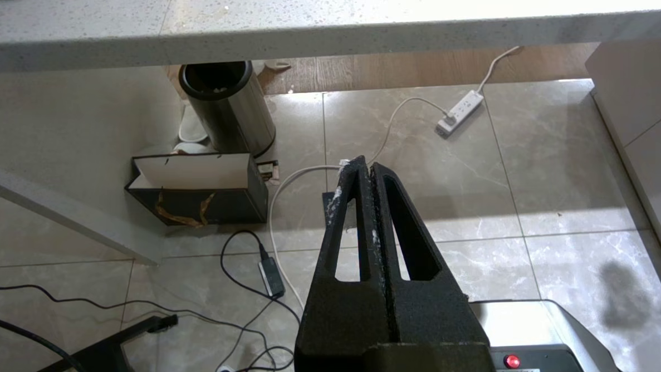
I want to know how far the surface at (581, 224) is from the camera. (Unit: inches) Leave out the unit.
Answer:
44.2
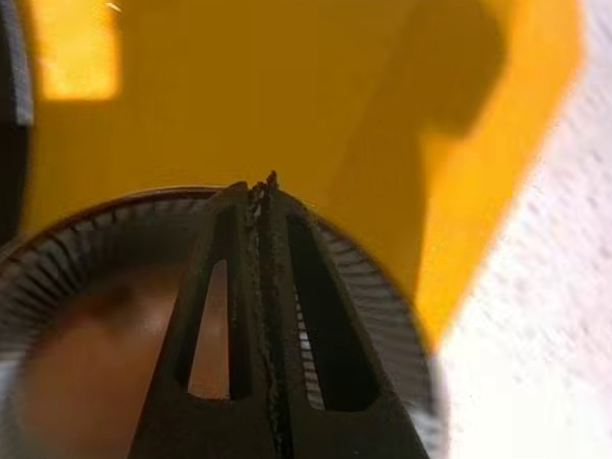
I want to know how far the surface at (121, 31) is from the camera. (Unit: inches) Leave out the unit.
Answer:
6.2
